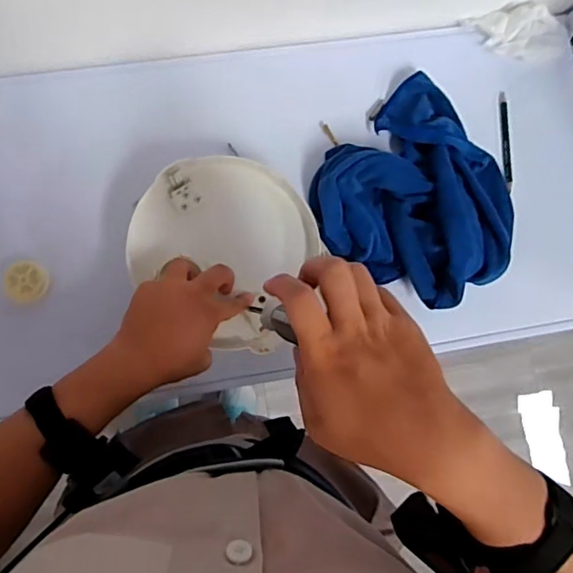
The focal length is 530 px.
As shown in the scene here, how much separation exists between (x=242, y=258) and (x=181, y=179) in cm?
11.0

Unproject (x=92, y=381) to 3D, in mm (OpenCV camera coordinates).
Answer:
(-163, 80, 434)

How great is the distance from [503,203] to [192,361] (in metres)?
0.423

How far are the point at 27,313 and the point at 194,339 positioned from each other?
0.834 feet

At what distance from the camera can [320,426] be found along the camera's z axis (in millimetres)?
343

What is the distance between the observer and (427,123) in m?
0.652

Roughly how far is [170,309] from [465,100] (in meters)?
0.496

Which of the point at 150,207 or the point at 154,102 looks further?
the point at 154,102

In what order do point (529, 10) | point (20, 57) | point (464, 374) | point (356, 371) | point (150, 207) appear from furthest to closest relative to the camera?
point (464, 374)
point (529, 10)
point (20, 57)
point (150, 207)
point (356, 371)

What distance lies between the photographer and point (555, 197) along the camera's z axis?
71.1 centimetres

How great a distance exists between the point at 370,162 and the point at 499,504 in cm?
37.4

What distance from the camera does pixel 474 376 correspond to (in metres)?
1.688

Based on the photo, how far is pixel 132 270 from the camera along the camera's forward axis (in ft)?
1.776

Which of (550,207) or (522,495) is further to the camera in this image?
(550,207)

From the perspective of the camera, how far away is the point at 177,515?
342 mm

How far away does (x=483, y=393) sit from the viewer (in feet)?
5.621

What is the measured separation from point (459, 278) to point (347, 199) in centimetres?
14.8

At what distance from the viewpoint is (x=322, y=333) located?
342 mm

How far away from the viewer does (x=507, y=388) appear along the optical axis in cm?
172.5

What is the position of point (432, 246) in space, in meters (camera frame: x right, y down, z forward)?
(0.161, -0.046, 0.613)

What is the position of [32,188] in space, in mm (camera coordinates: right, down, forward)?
(-306, -118, 606)

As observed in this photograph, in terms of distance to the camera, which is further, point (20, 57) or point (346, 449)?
point (20, 57)

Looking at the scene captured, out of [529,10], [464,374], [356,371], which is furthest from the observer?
[464,374]
